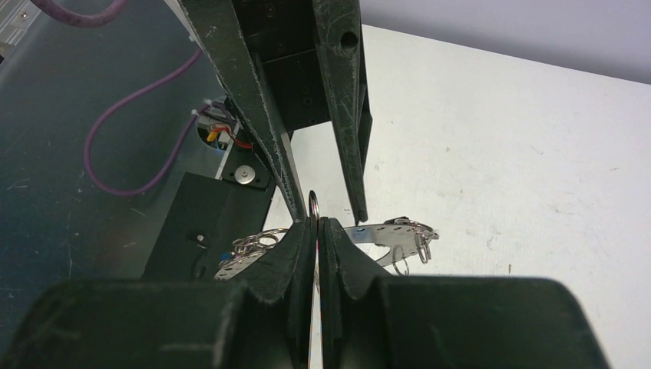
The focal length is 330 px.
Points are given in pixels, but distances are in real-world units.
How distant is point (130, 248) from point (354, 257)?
445 millimetres

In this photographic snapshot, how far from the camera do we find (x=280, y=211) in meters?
0.475

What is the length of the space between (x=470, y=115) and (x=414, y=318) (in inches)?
23.07

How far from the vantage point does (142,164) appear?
491 millimetres

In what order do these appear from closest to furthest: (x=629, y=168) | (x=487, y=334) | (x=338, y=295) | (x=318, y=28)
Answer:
(x=487, y=334) < (x=338, y=295) < (x=318, y=28) < (x=629, y=168)

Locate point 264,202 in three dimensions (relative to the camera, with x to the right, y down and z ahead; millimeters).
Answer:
(-84, 26, 476)

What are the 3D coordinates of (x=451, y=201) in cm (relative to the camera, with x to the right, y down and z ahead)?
(18.9, 2.5, 49.3)

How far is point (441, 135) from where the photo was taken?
0.535 metres

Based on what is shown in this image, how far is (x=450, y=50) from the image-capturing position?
0.606 metres

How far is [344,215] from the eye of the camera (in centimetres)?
47.7

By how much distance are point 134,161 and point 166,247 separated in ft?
0.480

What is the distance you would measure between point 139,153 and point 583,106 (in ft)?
2.421

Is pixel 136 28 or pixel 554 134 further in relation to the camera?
pixel 136 28

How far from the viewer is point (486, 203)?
1.621ft

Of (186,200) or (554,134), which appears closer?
(186,200)

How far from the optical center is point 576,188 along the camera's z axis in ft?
1.673

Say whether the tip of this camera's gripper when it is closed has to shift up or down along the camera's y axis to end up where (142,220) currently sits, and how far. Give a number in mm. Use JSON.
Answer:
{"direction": "down", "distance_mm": 32}

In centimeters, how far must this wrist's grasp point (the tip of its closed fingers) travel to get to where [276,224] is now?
32.6

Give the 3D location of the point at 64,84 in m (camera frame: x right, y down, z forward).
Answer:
(-0.425, -0.164, 0.540)

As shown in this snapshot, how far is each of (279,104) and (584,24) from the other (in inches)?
24.39

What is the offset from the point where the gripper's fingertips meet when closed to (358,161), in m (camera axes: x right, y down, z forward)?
(0.019, -0.028, 0.000)

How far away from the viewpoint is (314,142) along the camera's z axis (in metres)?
0.520

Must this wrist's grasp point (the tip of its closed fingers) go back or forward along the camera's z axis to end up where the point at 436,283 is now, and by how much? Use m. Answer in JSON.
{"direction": "back", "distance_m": 0.115}

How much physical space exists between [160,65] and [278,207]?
1.075ft

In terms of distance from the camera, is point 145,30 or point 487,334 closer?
point 487,334

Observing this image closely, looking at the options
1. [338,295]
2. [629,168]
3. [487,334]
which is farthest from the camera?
[629,168]

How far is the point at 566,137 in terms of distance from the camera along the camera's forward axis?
0.545 meters
